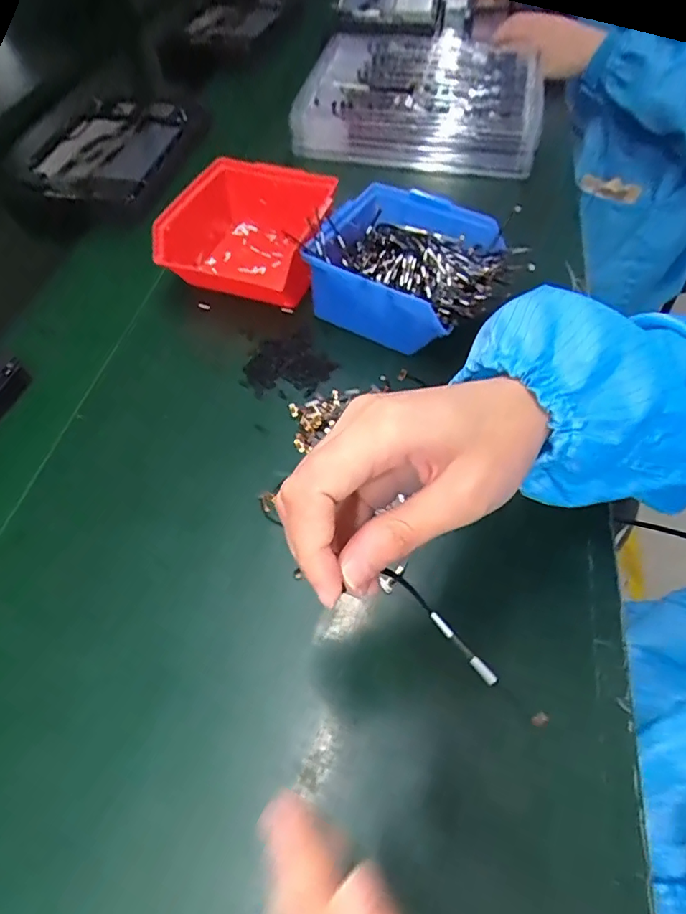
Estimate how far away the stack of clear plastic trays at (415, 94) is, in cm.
67.6
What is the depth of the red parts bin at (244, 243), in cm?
48.1
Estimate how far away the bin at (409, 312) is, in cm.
44.8
